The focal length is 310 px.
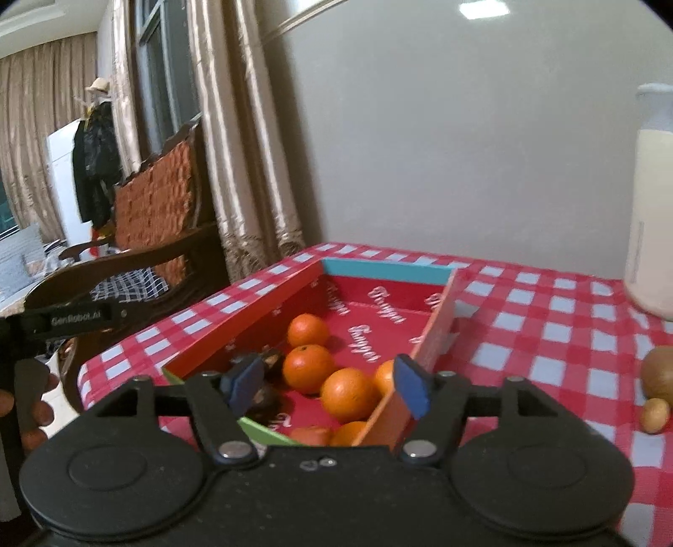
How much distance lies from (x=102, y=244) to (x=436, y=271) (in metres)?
2.325

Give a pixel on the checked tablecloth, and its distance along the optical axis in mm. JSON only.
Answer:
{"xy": [547, 320], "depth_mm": 269}

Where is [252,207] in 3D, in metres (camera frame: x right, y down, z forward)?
(-0.170, -0.174, 0.670)

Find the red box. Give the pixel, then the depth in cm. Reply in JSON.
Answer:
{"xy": [253, 314], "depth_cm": 29.1}

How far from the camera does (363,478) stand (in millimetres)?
49

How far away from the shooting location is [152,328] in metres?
0.406

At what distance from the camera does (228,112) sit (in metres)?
0.584

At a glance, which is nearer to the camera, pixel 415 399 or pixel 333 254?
pixel 415 399

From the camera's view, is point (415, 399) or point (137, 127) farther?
point (137, 127)

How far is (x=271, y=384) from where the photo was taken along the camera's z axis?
0.854 feet

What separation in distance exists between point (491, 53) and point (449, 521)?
1.742ft

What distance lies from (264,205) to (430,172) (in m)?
0.377

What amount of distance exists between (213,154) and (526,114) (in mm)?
633

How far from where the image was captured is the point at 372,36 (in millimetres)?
438

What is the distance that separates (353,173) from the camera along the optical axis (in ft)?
1.986

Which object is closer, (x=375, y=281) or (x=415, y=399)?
(x=415, y=399)

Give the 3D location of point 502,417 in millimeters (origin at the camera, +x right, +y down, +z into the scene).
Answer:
(43, 32, 63)

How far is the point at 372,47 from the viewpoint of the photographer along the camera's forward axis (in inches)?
17.76

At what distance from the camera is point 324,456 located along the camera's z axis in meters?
0.056

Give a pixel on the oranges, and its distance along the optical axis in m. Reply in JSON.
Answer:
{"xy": [349, 394], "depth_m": 0.190}

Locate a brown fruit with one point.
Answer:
(661, 373)
